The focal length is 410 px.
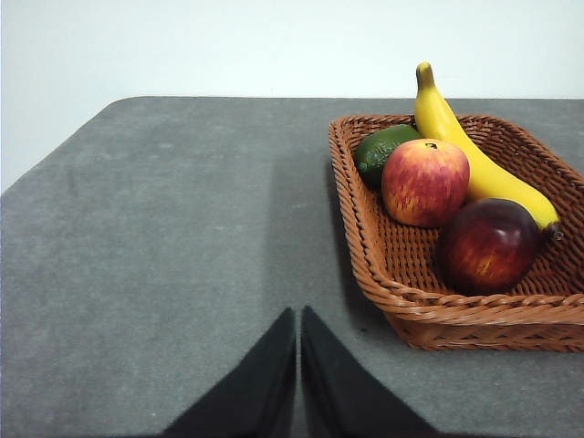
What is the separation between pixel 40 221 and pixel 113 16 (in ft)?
1.298

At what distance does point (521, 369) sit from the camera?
249 millimetres

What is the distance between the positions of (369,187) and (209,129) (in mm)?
273

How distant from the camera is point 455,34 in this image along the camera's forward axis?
0.656 meters

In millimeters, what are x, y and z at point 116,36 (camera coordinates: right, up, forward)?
(-277, 278, 633)

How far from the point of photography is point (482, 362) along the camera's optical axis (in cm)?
25.3

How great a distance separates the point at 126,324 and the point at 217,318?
0.058 meters

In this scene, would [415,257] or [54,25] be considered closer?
[415,257]

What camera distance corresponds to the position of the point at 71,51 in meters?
0.641

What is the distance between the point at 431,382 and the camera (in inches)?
9.46

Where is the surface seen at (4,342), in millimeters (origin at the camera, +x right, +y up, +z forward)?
(-182, -76, 256)

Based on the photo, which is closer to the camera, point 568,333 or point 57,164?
point 568,333

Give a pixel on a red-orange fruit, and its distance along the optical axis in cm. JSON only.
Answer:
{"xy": [425, 182], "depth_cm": 32.0}

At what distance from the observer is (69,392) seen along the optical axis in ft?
0.751

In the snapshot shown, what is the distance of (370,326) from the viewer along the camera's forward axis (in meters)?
0.274

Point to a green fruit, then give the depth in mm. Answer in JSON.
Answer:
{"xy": [380, 150], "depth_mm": 382}

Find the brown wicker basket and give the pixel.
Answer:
(380, 265)

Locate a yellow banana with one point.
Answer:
(462, 143)

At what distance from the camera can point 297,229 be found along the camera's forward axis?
36.7 centimetres

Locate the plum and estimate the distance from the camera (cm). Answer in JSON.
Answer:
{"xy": [491, 245], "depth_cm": 25.8}

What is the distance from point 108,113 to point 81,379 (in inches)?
18.96

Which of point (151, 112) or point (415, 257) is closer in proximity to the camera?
point (415, 257)
